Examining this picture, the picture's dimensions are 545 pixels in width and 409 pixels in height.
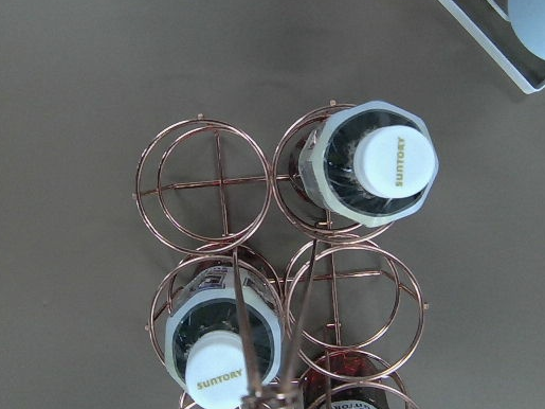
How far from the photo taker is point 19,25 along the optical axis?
415 mm

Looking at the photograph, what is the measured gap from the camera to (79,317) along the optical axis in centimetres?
43.1

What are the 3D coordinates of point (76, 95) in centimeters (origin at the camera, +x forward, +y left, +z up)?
(41.9, 17.0, 9.5)

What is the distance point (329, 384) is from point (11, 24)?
0.396 m

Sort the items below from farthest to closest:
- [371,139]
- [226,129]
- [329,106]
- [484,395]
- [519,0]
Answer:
[484,395], [226,129], [329,106], [519,0], [371,139]

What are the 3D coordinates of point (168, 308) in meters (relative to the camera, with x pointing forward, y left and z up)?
(0.419, 0.089, -0.089)

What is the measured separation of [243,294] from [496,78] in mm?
293

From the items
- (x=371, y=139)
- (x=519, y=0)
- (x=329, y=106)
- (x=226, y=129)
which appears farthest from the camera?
(x=226, y=129)

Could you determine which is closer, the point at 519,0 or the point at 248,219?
the point at 519,0

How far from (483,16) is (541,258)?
0.207 metres

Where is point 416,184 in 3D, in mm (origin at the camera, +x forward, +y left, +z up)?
(210, -60, 8)

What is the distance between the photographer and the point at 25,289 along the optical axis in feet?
1.409

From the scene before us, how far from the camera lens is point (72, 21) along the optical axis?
415 millimetres

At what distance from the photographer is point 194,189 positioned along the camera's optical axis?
16.71 inches

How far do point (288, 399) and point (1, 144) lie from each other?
1.190 feet

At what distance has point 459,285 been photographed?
16.89 inches

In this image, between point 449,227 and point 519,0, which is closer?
point 519,0

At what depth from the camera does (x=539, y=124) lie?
0.420 meters

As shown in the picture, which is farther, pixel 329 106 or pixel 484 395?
pixel 484 395

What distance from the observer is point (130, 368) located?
43.4cm

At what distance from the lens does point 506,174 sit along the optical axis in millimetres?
423

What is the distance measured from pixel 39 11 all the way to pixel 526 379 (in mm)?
525

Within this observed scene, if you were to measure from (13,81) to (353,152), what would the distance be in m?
0.334
